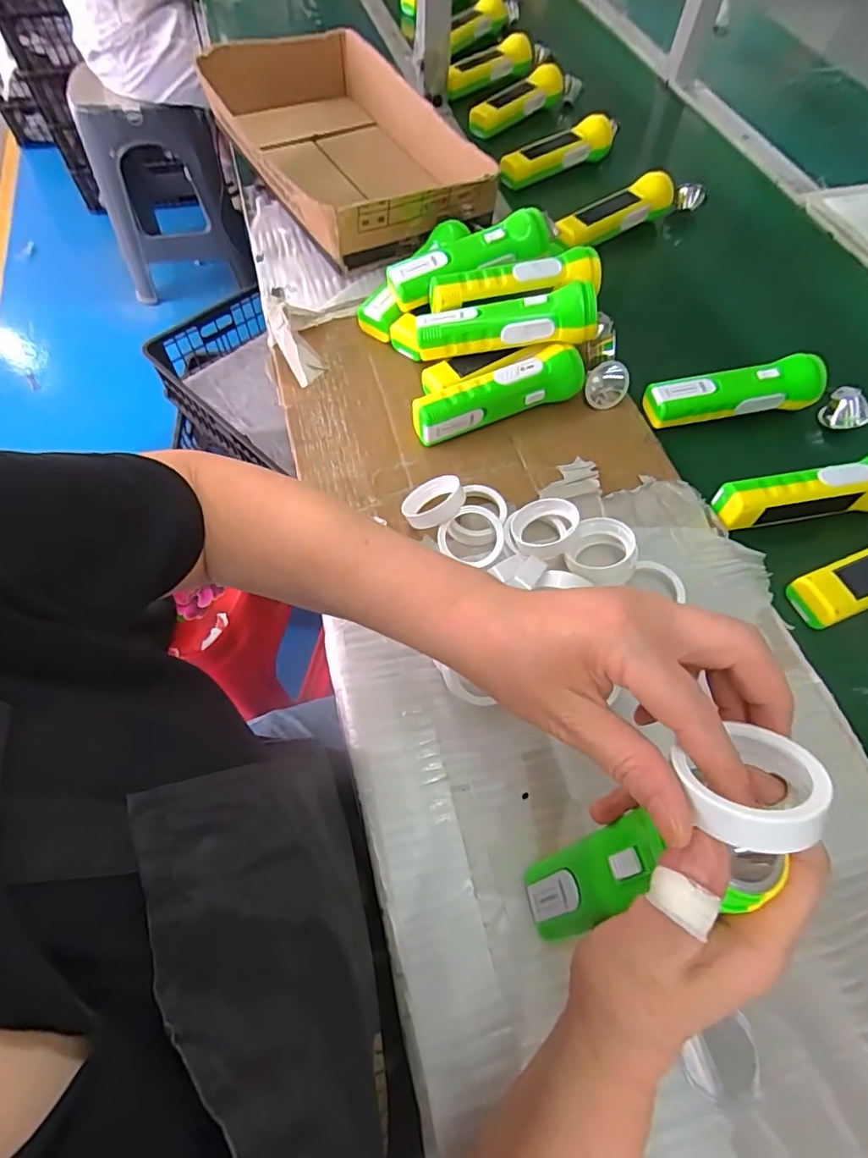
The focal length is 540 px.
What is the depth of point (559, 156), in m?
0.67
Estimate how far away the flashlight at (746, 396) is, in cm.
49.8
